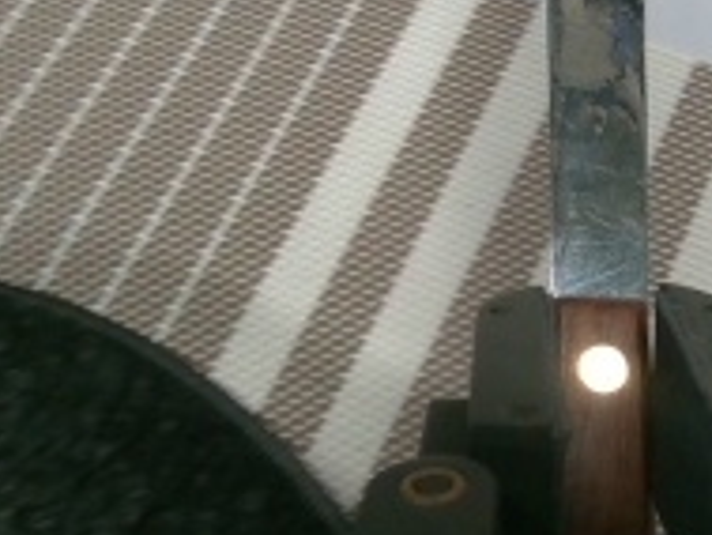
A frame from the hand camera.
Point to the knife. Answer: (597, 197)
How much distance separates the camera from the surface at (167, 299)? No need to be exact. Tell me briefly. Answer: The surface at (167, 299) has a depth from the camera of 16 cm.
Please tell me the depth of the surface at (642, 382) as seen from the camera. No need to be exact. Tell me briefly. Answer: The z-distance from the camera to the surface at (642, 382) is 8 cm.
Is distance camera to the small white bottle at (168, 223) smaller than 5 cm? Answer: I can't see the small white bottle here.
